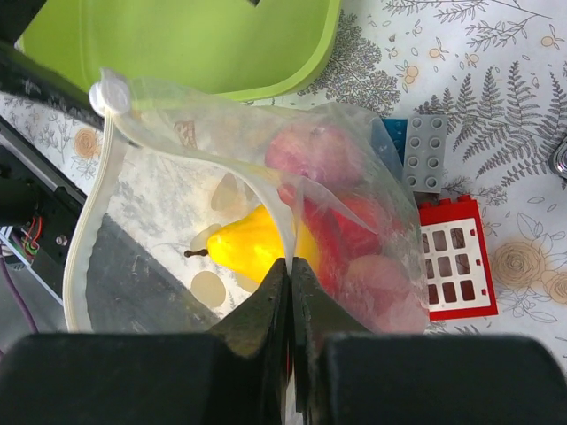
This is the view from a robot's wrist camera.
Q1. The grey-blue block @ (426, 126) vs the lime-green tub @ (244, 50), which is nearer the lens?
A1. grey-blue block

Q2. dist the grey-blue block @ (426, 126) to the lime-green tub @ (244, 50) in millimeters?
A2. 211

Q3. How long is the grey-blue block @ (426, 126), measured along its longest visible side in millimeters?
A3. 63

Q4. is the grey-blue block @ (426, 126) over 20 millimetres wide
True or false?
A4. true

